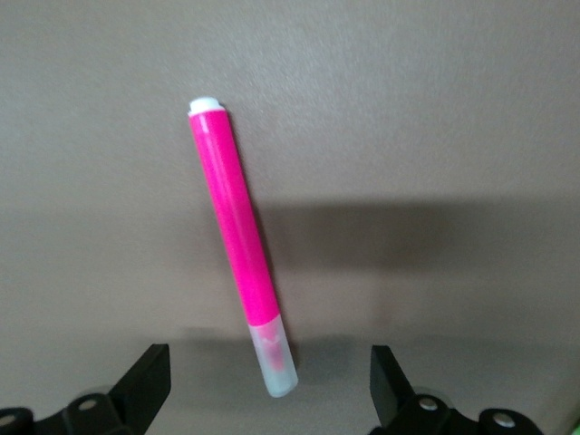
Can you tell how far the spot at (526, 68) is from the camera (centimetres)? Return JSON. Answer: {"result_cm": 12.8}
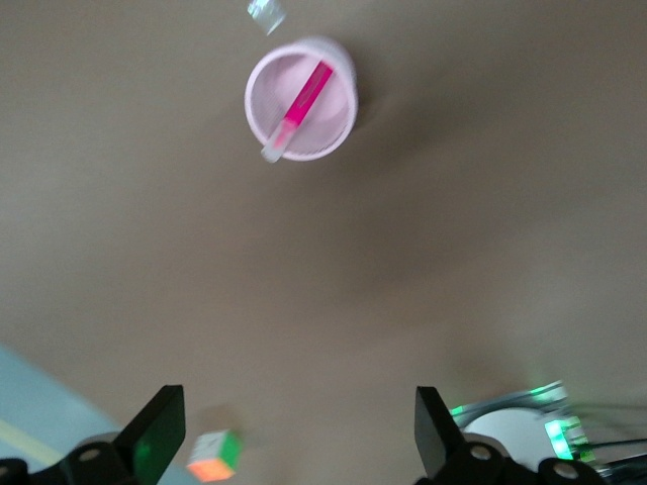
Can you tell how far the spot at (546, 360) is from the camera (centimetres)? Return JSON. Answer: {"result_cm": 58.6}
